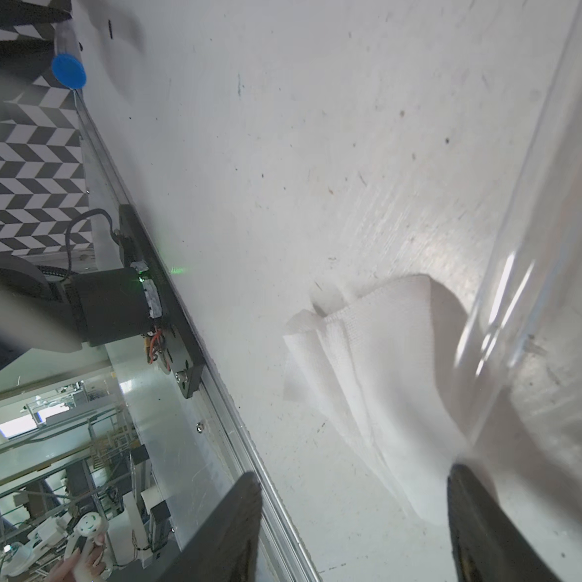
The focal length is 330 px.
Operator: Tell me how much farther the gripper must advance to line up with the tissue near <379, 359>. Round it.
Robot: 4 centimeters from the fingertips.
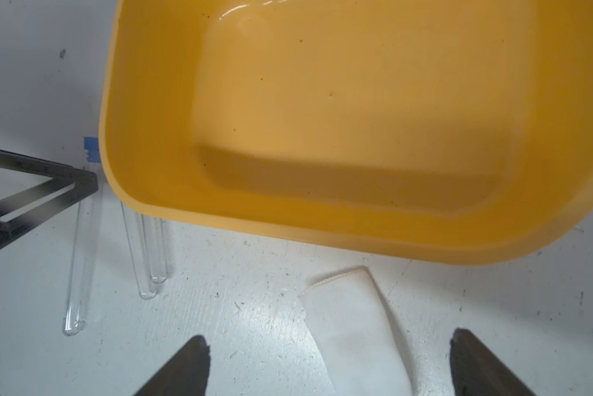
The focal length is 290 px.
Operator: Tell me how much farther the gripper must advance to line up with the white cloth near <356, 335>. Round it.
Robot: 5 centimeters from the fingertips.
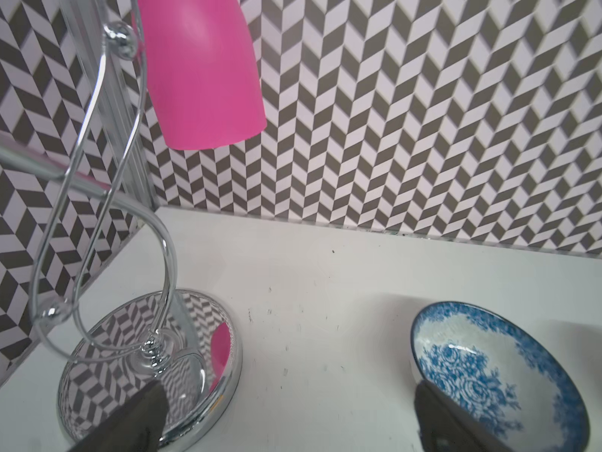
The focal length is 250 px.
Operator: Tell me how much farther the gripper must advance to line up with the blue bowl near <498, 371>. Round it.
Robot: 9 centimeters from the fingertips.
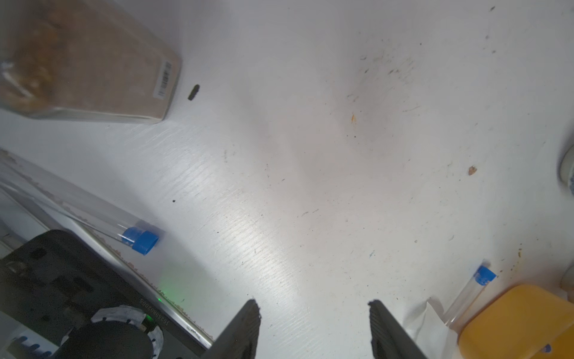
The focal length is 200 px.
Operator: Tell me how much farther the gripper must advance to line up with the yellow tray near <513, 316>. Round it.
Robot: 10 centimeters from the fingertips.
